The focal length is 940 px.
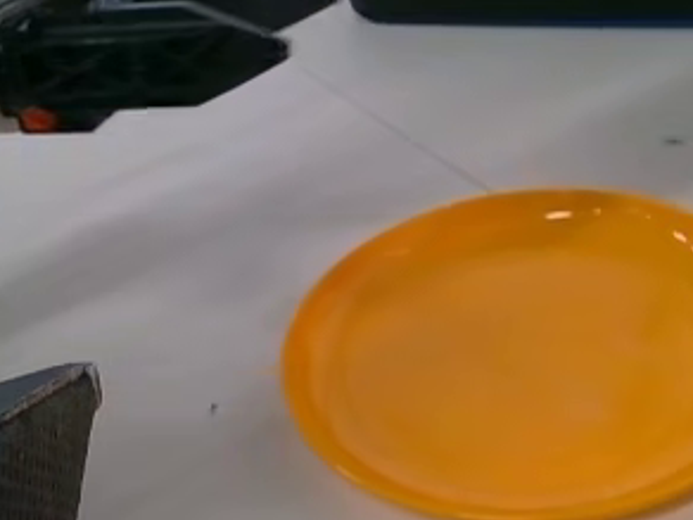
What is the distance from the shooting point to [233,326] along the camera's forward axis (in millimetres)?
420

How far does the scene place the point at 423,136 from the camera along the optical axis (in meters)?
0.54

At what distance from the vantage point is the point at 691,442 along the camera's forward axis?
0.30 m

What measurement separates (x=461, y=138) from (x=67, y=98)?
26.2 centimetres

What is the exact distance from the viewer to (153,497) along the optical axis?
340 mm

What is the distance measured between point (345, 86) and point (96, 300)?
0.25 meters

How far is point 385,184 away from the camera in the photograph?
50.4cm

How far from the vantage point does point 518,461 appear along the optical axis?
1.022ft

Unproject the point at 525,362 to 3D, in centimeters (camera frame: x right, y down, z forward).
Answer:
(6.7, 3.9, 35.5)

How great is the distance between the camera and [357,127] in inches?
22.52

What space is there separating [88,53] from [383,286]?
162 millimetres

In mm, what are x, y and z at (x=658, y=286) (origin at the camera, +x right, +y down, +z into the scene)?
(122, 11, 375)

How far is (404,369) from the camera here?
0.36m

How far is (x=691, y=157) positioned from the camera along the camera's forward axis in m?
0.47

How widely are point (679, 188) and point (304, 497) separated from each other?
0.786 ft

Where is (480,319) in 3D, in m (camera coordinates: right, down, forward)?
(0.054, 0.024, 0.382)

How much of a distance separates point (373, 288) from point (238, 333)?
64 millimetres

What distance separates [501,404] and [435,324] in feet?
0.18
